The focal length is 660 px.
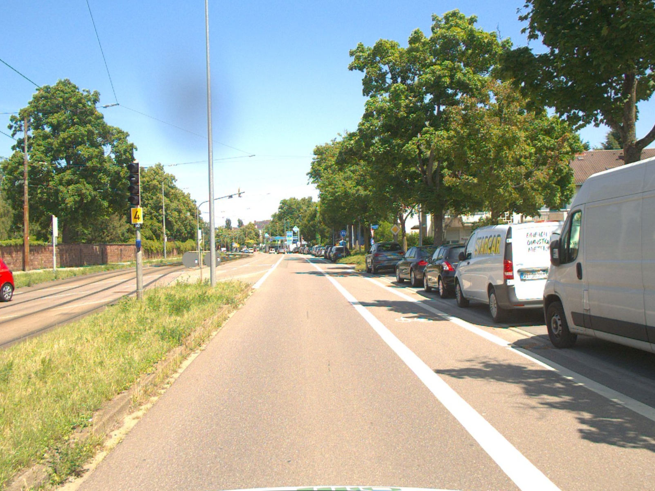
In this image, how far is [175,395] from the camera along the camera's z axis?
21.7 ft

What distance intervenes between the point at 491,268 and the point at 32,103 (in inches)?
2216

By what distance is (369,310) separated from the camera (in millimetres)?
15577

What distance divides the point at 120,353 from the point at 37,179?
56.7m

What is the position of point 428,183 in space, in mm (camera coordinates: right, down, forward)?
(5127, -3008, 33861)

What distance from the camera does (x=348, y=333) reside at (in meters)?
11.5

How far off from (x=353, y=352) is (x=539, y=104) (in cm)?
777

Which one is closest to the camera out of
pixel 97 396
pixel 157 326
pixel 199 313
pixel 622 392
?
pixel 97 396

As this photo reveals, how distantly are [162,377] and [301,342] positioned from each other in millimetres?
3323

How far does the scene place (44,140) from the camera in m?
56.0

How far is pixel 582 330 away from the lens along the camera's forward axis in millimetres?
9394

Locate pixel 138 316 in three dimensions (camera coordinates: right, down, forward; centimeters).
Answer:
(-362, 129, 1260)

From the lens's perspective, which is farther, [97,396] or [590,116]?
[590,116]

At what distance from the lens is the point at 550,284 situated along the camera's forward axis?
1032 cm

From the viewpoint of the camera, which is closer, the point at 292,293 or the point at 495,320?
the point at 495,320

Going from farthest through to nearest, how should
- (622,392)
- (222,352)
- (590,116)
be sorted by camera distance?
(590,116) → (222,352) → (622,392)

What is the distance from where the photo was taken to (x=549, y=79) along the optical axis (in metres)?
14.7

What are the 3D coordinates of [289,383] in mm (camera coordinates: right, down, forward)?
(-419, 1431, 7208)

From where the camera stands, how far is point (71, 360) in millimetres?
7627

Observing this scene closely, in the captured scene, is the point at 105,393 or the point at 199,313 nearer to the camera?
the point at 105,393

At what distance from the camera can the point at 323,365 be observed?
8381mm

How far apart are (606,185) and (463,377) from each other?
3068 mm

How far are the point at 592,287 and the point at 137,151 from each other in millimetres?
57899
